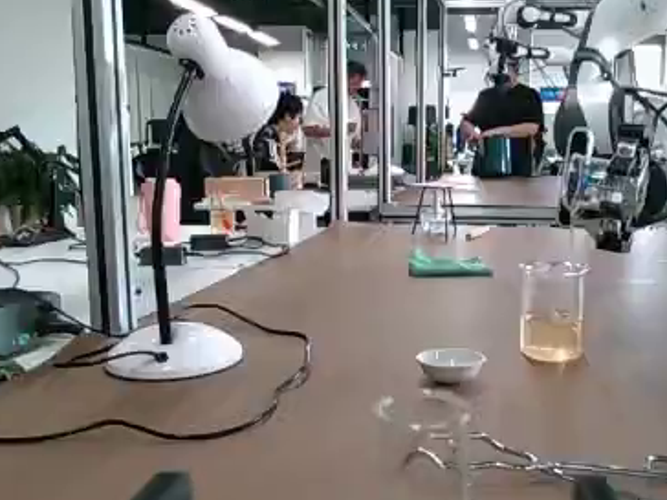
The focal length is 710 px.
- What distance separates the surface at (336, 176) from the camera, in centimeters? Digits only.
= 217.4
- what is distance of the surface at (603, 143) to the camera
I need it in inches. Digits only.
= 38.5
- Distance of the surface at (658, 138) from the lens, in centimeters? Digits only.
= 96.7
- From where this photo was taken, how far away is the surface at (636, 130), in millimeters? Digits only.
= 950
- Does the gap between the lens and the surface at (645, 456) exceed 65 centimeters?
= no
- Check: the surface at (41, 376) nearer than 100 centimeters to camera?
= yes
